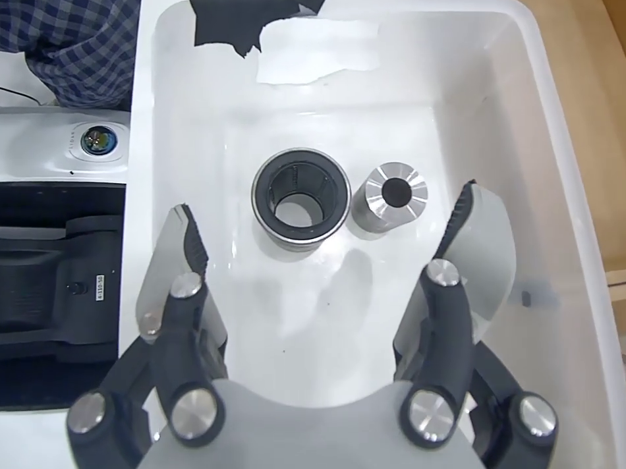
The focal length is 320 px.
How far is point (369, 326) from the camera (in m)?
0.214
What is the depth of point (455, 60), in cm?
19.9
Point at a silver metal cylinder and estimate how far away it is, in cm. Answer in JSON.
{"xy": [391, 197], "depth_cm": 18.5}
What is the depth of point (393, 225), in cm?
19.1
